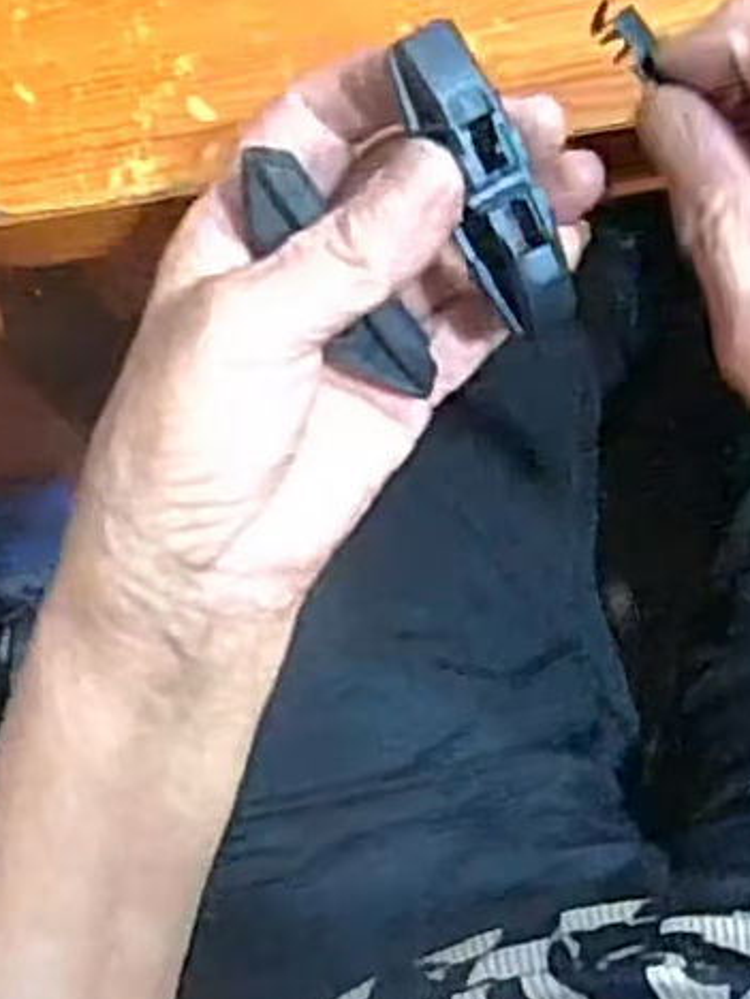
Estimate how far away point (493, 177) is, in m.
0.29
